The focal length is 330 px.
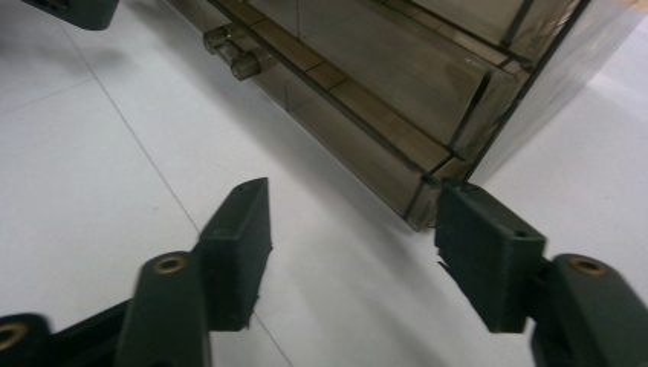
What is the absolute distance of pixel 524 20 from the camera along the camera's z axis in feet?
0.210

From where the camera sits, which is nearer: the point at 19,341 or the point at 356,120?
the point at 19,341

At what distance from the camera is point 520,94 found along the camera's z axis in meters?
0.071

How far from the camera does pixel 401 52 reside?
9.2 cm

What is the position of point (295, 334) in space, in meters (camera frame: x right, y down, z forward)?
(-0.009, 0.048, 0.105)

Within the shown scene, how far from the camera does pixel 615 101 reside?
0.170 meters

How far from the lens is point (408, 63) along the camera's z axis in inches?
3.62

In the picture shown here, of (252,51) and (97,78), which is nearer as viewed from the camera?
(252,51)

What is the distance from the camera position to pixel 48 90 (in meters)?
0.165

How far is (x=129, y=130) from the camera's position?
5.97 inches

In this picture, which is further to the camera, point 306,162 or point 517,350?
point 306,162

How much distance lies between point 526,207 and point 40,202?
19.3 cm

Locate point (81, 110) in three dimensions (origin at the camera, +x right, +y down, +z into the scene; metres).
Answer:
(-0.116, -0.035, 0.158)

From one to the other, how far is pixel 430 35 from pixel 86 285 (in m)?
0.132

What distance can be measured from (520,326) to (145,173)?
139mm

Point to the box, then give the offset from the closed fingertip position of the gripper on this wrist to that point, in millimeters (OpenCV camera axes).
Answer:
(398, 78), offset (13, -37, -14)

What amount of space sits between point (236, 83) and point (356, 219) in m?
0.097

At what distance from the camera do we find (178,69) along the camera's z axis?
0.176 meters
